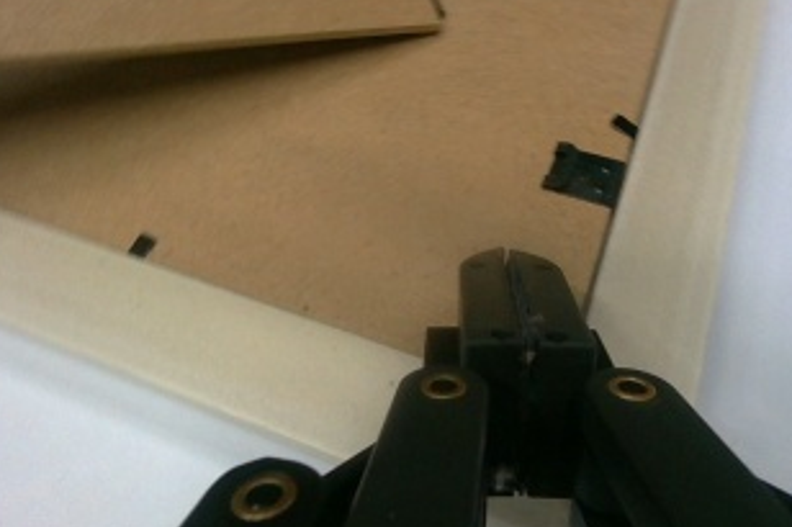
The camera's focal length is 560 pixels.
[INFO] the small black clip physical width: 1.8 cm.
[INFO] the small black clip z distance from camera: 13.9 cm.
